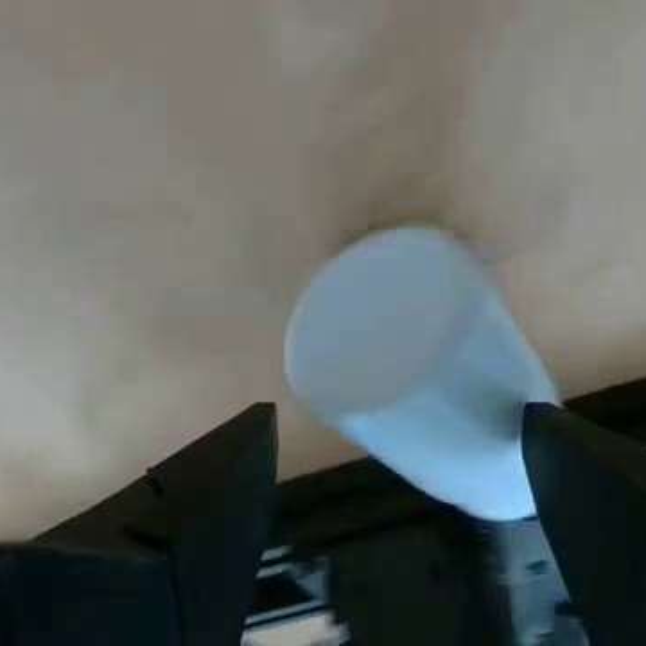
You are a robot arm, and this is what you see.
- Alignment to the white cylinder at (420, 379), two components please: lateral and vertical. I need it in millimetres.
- Getting the TCP in line with the white cylinder at (420, 379) takes 2 millimetres right and 14 millimetres up.
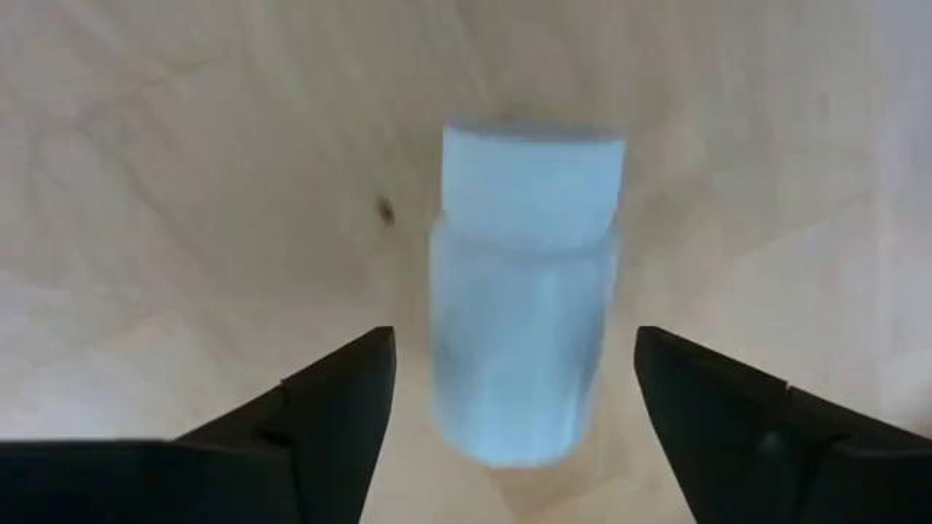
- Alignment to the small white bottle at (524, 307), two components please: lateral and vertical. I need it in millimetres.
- Getting the TCP in line with the small white bottle at (524, 307) takes 1 millimetre right and 13 millimetres up.
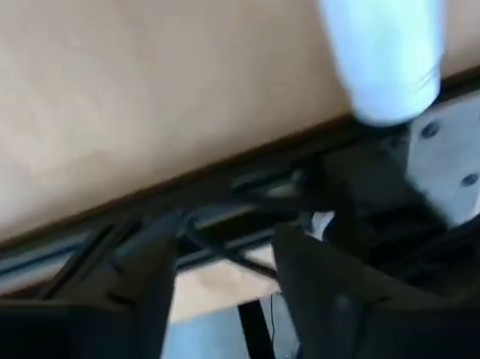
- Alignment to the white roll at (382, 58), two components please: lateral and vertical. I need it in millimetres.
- Getting the TCP in line with the white roll at (382, 58) takes 74 millimetres right and 56 millimetres up.
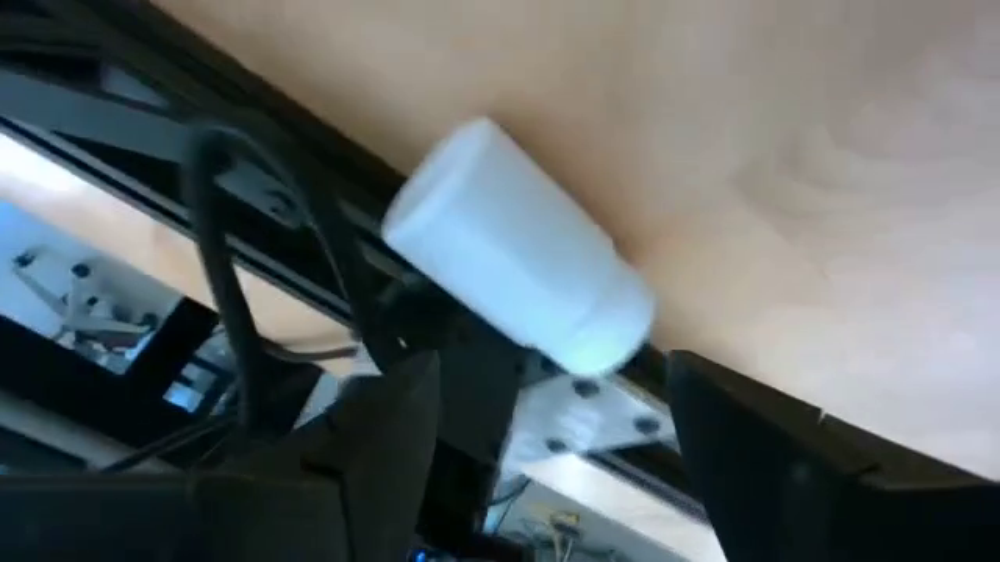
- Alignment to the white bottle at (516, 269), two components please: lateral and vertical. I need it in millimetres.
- Getting the TCP in line with the white bottle at (516, 269) takes 7 millimetres left and 15 millimetres up.
